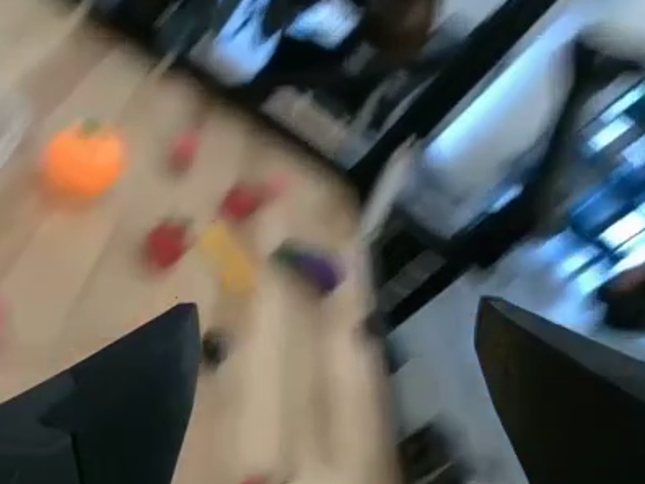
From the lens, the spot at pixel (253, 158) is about 24.9 in away.
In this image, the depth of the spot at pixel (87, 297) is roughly 13.3 in.
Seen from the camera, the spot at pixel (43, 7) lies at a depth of 21.4 in.
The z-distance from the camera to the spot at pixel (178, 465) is 12.0 in.
